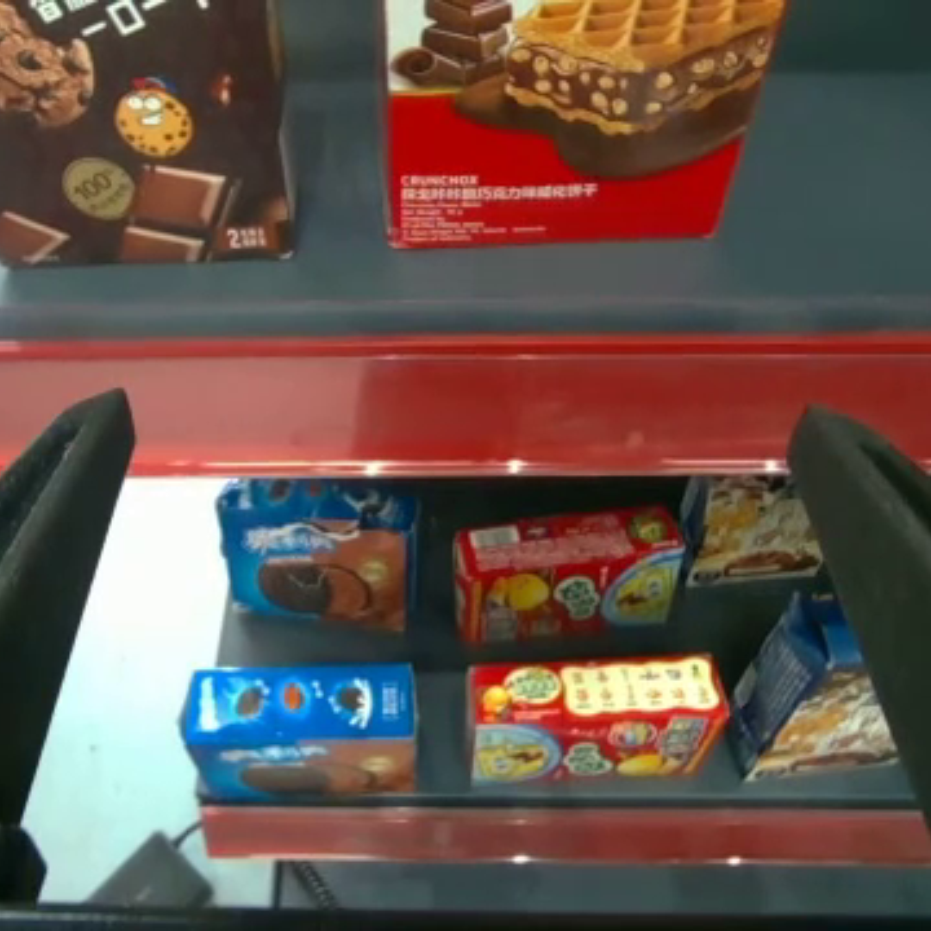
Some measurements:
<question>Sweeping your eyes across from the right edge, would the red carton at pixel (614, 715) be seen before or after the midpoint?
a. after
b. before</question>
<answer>b.</answer>
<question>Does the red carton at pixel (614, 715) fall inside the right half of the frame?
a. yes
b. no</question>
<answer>a.</answer>
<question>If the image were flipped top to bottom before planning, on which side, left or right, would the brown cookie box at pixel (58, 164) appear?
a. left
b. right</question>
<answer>a.</answer>
